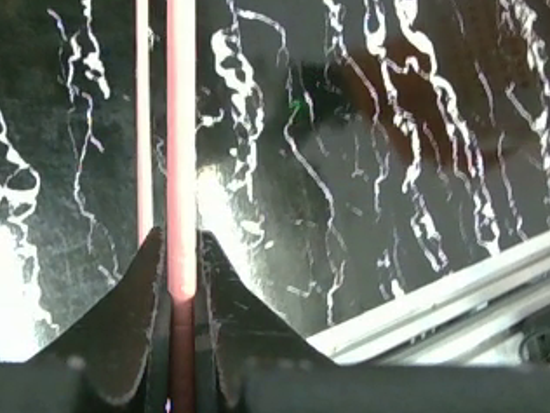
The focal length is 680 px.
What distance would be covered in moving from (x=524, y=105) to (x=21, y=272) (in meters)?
0.43

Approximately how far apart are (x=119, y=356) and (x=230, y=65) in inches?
14.59

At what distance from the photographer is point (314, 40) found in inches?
18.53

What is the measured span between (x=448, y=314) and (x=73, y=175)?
0.963 ft

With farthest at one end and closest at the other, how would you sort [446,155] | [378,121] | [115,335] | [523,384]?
[446,155], [378,121], [115,335], [523,384]

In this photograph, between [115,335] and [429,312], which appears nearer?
[115,335]

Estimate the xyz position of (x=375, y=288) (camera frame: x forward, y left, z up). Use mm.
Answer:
(478, -67, -55)

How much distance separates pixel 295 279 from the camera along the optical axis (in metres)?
0.44

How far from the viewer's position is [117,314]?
91 millimetres

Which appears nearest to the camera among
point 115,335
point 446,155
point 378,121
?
point 115,335

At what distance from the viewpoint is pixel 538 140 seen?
0.59m

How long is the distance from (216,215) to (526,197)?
28.8cm

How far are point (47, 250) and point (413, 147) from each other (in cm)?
28.0

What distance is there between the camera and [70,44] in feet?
1.22

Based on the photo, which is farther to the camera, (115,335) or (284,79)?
(284,79)

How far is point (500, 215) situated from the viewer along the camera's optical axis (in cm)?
55.6

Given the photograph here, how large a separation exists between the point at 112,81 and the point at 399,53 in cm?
23.3

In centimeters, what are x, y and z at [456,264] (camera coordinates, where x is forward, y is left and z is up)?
(52.4, -13.3, -4.1)

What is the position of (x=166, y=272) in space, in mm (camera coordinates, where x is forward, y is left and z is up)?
(108, 17, -10)

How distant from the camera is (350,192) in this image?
18.68 inches

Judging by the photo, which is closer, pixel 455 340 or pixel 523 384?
pixel 523 384

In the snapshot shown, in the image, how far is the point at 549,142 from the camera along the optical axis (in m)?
0.60

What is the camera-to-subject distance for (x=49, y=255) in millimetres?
355
